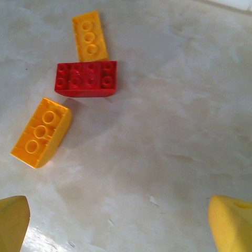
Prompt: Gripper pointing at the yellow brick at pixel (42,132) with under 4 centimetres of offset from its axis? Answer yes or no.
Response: no

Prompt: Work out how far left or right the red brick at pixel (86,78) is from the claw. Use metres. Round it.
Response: 0.03 metres left

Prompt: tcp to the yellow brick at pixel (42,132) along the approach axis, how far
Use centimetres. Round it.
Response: 11 centimetres

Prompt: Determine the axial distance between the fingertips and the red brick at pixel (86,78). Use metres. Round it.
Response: 0.14 metres

